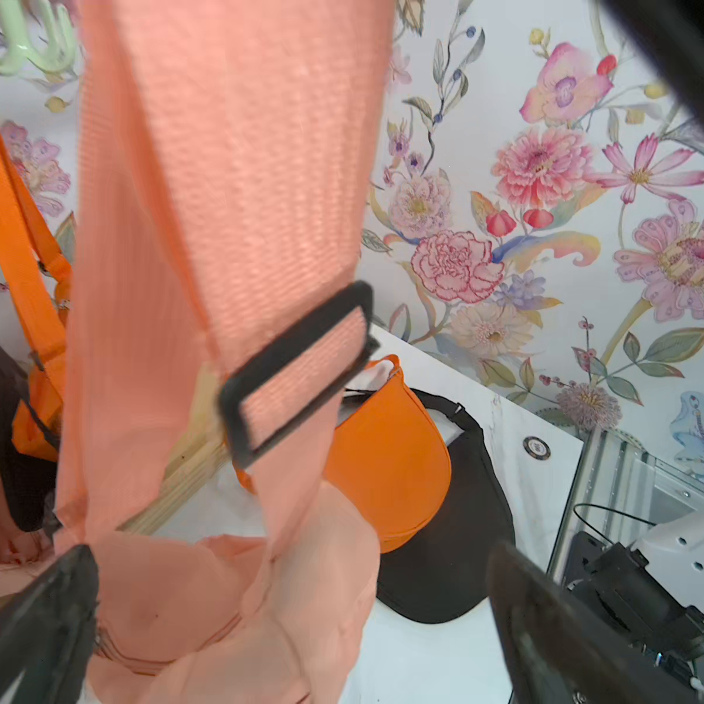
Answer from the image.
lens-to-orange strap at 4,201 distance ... 27.5 cm
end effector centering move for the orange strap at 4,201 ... Left: 20.2 cm, up: 4.6 cm
